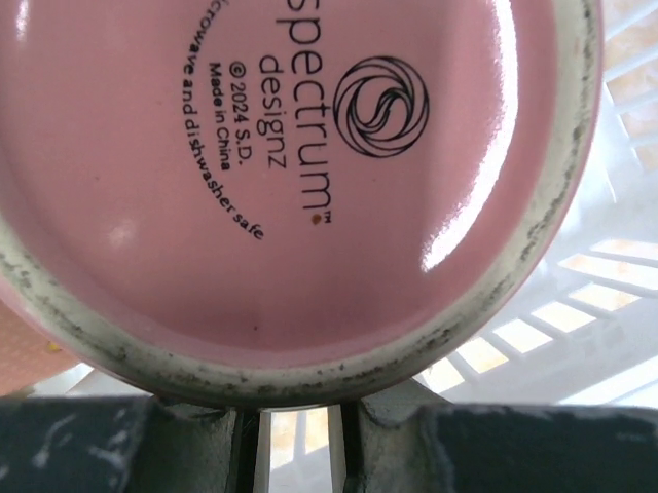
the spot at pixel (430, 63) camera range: 6.9 centimetres
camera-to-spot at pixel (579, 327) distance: 18.8 centimetres
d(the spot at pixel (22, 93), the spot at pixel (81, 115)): 0.9 centimetres
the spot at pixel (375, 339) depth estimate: 7.8 centimetres
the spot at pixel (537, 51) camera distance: 7.1 centimetres
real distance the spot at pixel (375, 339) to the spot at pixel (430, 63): 4.6 centimetres
